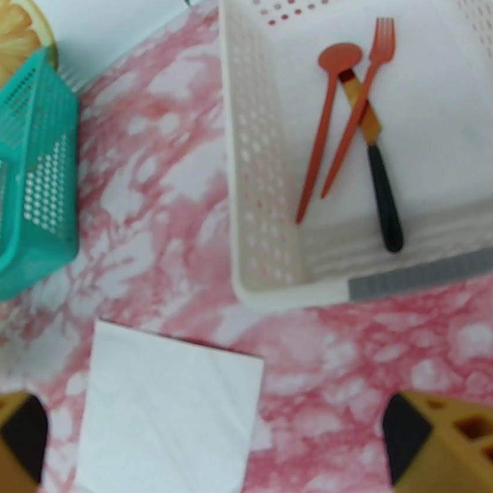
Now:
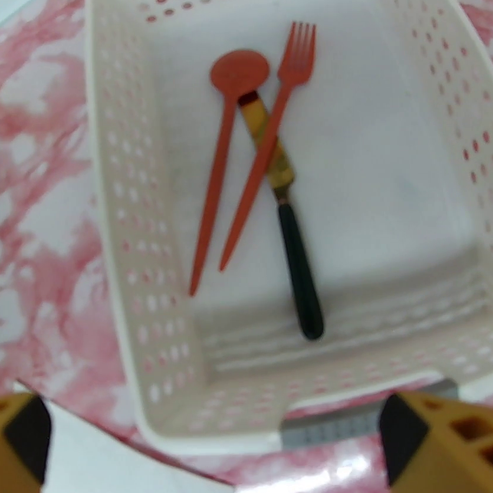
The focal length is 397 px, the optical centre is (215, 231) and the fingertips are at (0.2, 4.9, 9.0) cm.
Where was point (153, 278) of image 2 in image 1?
[267, 208]
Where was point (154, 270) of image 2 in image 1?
[268, 202]
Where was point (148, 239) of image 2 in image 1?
[266, 178]
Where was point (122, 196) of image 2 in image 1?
[248, 144]
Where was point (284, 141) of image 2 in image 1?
[373, 103]
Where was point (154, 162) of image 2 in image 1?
[275, 125]
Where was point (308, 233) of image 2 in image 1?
[392, 170]
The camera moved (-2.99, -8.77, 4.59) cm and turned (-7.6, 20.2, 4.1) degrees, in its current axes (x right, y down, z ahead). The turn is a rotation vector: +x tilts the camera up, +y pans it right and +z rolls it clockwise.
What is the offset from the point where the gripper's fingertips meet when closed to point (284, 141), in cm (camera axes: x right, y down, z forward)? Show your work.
Match in image 1: (373, 103)
Lens distortion: too large to triangulate
Depth ≈ 24.8 cm
Right of the camera ≈ 4.4 cm
Down from the camera ≈ -5.8 cm
From the fingertips = (right, down, depth) - fingertips = (4.4, -5.8, 24.8) - (0.2, 4.9, 9.0) = (4.2, -10.7, 15.8) cm
If I closed now, would that point be between the fingertips? no
